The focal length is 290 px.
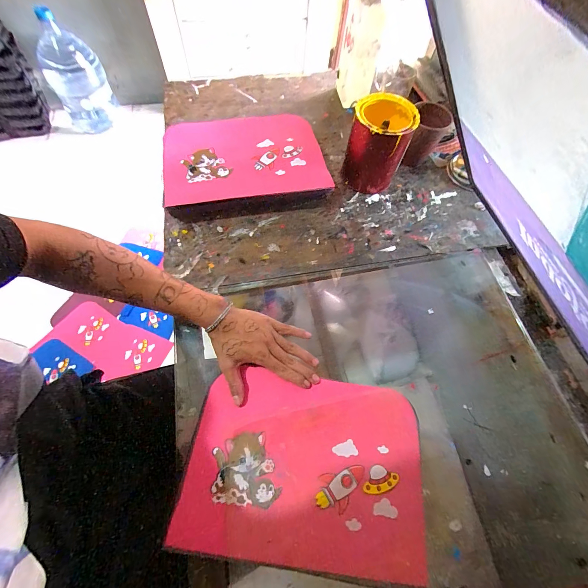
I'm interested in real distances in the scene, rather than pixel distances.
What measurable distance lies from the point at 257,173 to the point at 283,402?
1.364 feet

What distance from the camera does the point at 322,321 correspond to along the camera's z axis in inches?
42.45

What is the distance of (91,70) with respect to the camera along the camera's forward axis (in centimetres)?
112.1

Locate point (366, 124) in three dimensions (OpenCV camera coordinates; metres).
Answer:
(0.120, -0.283, 0.491)

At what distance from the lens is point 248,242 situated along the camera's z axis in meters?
0.55

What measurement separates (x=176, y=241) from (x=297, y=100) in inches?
19.04

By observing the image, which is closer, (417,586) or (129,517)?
(417,586)

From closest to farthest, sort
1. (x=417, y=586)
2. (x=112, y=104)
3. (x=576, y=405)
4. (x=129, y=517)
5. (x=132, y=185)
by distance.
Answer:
(x=417, y=586), (x=129, y=517), (x=576, y=405), (x=112, y=104), (x=132, y=185)

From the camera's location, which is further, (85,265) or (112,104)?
(112,104)

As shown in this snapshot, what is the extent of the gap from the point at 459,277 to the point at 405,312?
0.58 m

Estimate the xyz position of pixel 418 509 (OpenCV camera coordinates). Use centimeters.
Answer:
(15.6, 27.1, 37.0)

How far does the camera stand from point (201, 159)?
1.792 feet

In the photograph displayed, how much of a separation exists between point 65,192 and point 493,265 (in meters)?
1.81

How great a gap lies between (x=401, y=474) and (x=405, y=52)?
2.843ft

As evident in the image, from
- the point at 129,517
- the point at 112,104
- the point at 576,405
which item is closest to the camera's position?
the point at 129,517

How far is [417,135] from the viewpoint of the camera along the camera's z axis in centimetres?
56.9

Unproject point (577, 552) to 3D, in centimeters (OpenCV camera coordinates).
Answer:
(35.5, 32.4, 36.8)

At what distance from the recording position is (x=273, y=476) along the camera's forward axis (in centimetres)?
38.0

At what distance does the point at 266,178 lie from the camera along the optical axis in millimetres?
558

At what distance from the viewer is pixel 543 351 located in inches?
18.84

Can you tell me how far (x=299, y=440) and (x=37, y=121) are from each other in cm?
161.1

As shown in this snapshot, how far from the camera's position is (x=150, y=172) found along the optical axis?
58.34 inches

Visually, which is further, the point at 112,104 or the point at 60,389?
the point at 112,104
